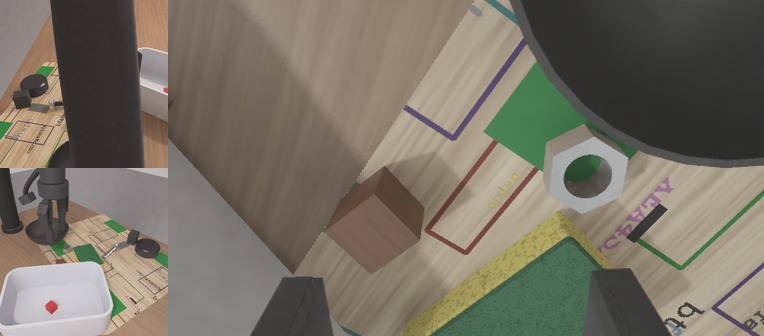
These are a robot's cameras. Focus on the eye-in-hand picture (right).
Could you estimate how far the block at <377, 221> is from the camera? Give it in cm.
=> Approximately 19.2 centimeters.
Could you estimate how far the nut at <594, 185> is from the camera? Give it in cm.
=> Approximately 20.9 centimeters.
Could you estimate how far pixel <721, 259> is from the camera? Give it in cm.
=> Approximately 23.7 centimeters.
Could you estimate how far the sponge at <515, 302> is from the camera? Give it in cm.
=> Approximately 21.0 centimeters.
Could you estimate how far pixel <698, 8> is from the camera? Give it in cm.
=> Approximately 18.2 centimeters.
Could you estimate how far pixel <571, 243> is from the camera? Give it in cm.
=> Approximately 19.8 centimeters.
